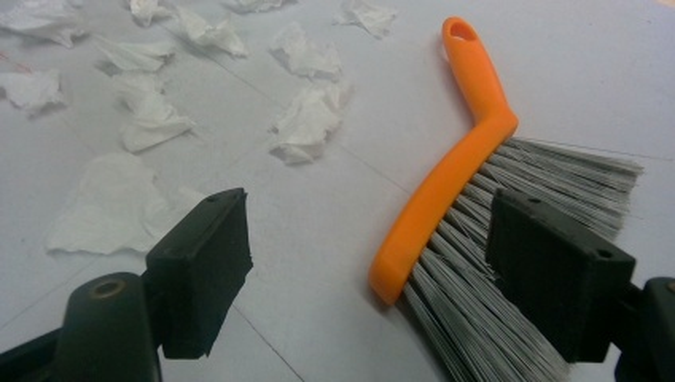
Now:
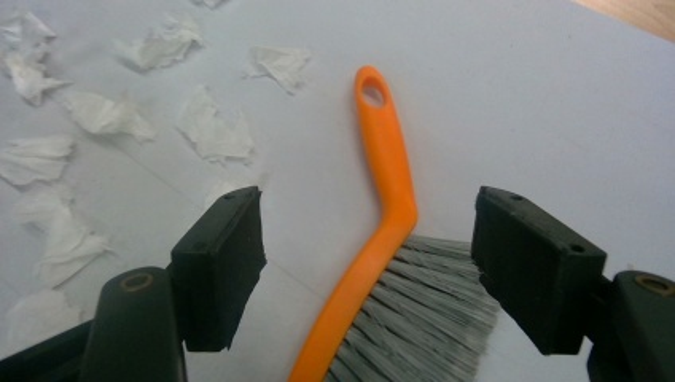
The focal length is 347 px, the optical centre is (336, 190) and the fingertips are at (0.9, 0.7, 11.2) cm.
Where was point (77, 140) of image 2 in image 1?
[175, 52]
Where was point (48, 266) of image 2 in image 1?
[134, 128]
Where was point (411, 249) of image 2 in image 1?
[512, 147]
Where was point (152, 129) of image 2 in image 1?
[246, 50]
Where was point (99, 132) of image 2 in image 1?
[199, 41]
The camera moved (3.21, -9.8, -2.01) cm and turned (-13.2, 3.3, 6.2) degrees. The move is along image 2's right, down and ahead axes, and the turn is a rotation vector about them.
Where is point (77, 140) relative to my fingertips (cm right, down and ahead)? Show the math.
In image 1: (175, 52)
Lens distortion: small
With the camera's turn undone = (175, 52) rotated by (13.2, -3.3, -6.2) degrees = (106, -35)
Disparity in y = -35 - 140 = -175 px
Pixels from centre = -35 - 190 = -225 px
Depth = (focal length * move down - pixels from centre * move ahead) / disparity = (347 * (-9.8) - (-225) * (-2.01)) / (-175) = (-3400.6 - 452.25) / (-175) = -3852.85 / (-175) = 22.0 cm
Right of the camera: about -16.6 cm
Down from the camera: about -3.2 cm
From the fingertips = (right, down, depth) - fingertips = (-16.6, -3.2, 22.0) - (0.9, 0.7, 11.2) = (-17.5, -3.9, 10.8) cm
Between the fingers? no
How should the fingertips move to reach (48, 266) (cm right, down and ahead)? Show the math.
In image 1: (134, 128)
Lens distortion: small
With the camera's turn undone = (134, 128) rotated by (13.2, -3.3, -6.2) degrees = (81, 63)
Disparity in y = 63 - 266 = -203 px
Pixels from centre = 63 - 190 = -127 px
Depth = (focal length * move down - pixels from centre * move ahead) / disparity = (347 * (-9.8) - (-127) * (-2.01)) / (-203) = (-3400.6 - 255.27) / (-203) = -3655.87 / (-203) = 18.0 cm
Right of the camera: about -15.1 cm
Down from the camera: about 4.0 cm
From the fingertips = (right, down, depth) - fingertips = (-15.1, 4.0, 18.0) - (0.9, 0.7, 11.2) = (-16.0, 3.3, 6.8) cm
Between the fingers? no
